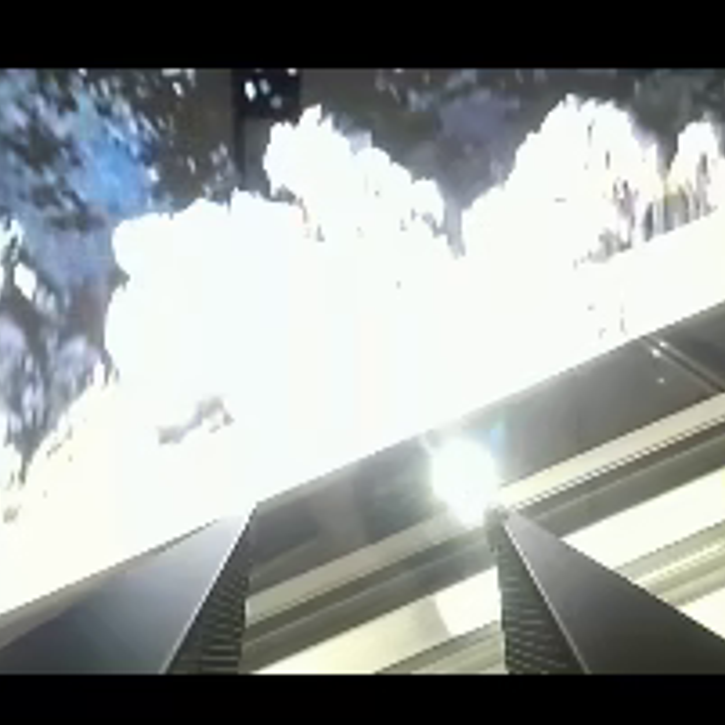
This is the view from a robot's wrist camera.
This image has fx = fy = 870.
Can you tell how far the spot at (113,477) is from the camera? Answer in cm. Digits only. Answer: 33.2
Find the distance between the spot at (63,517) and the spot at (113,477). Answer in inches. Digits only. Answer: 1.0
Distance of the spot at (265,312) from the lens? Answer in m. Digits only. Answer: 0.318
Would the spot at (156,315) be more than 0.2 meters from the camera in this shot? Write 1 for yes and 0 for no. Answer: 1
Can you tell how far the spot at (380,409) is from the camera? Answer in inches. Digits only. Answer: 13.1
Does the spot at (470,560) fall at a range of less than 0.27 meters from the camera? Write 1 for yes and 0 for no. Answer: 0
